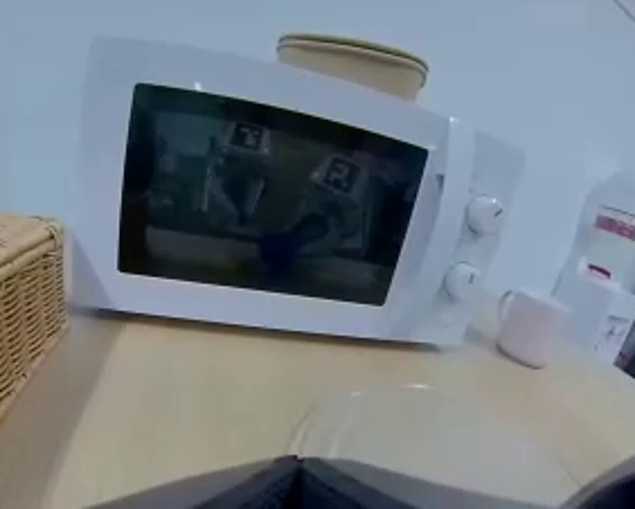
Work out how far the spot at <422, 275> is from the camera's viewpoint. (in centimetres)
33.8
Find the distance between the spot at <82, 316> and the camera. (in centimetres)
29.1
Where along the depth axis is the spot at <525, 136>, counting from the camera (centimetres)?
116.9
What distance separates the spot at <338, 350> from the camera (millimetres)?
356
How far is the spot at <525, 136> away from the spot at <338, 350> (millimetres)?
1244
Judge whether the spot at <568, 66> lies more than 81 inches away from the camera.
No
